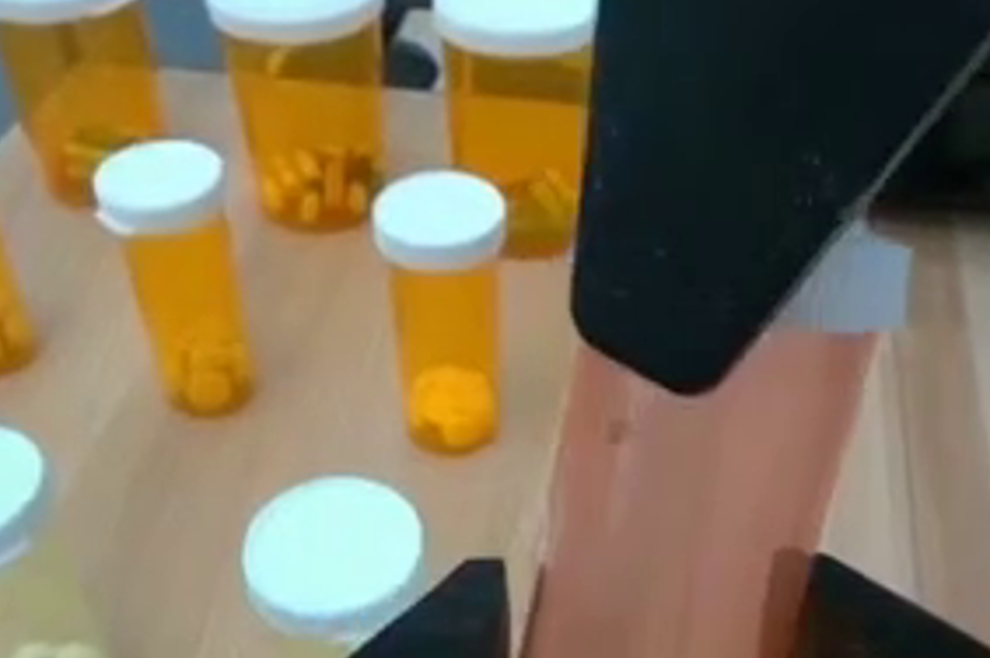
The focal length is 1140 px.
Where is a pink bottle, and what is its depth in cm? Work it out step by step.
Position in the image: (694, 477)
Edge pixels: (550, 524), (797, 603)
Apparent size = sqrt((797 - 550)^2 + (603 - 524)^2) = 259 px
True size: about 2.2 cm
Distance from the camera = focal length * true size / apparent size = 1140 * 2.2 / 259 = 9.7 cm
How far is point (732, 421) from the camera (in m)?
0.087
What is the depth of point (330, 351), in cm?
28.8
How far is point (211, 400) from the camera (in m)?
0.267
